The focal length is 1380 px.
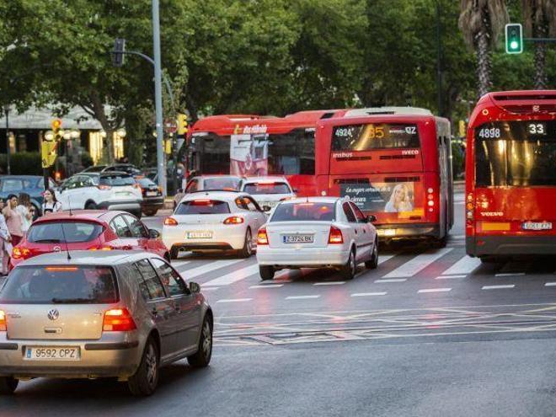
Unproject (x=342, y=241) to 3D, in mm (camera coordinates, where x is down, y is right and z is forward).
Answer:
(584, 1146, 24536)

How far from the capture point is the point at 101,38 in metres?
62.7

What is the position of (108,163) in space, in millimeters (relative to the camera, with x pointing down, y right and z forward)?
(-2486, -9274, 75180)

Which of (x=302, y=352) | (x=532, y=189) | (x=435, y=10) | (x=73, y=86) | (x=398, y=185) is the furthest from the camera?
(x=435, y=10)

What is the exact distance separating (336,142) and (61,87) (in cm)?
3681

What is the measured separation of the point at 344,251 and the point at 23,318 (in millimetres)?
12674

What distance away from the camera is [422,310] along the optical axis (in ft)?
64.5

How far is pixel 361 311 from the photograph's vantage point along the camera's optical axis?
19786 millimetres

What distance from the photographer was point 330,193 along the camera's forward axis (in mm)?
30787

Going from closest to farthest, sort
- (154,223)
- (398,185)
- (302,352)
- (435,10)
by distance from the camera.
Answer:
(302,352)
(398,185)
(154,223)
(435,10)

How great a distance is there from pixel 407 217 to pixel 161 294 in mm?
17168

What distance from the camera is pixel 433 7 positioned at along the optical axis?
3020 inches

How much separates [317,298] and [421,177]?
8900 millimetres

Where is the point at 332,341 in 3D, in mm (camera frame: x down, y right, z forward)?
(1586, 647, 16434)

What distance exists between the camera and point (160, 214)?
53.7 m

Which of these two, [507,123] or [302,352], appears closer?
[302,352]

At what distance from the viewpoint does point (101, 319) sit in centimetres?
1232

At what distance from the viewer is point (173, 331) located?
44.3ft

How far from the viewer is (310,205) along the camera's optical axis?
83.5 feet

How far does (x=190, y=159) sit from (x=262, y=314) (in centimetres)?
2800

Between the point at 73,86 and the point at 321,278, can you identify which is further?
the point at 73,86

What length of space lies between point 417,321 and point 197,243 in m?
12.1

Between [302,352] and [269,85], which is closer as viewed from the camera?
[302,352]
